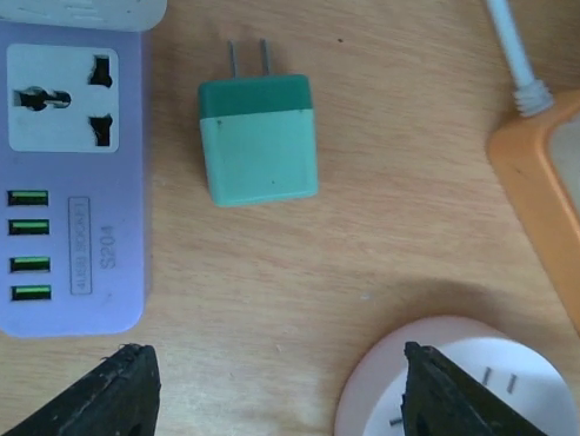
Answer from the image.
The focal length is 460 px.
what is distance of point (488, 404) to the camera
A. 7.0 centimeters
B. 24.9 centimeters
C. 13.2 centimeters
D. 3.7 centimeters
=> A.
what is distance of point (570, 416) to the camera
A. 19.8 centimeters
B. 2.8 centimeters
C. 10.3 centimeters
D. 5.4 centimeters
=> A.
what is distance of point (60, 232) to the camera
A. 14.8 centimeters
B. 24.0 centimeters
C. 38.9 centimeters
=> A.
